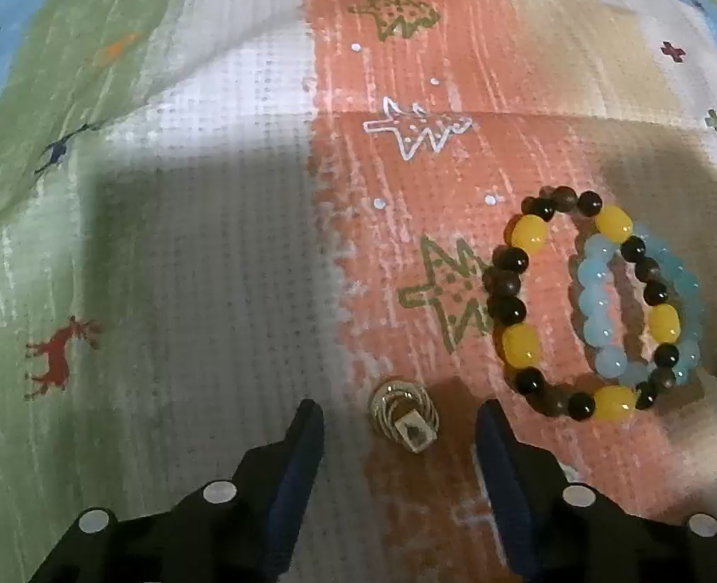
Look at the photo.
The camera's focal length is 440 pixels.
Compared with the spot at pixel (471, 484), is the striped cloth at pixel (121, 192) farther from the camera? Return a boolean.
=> true
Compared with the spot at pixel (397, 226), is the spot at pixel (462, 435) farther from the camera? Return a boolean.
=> false
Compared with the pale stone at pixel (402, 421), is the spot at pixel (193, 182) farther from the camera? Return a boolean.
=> true
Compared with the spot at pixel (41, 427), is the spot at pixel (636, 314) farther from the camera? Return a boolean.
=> true
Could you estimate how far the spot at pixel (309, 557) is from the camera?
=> Looks like 10.8 centimetres.
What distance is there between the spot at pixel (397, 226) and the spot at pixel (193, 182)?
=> Roughly 7.6 centimetres.
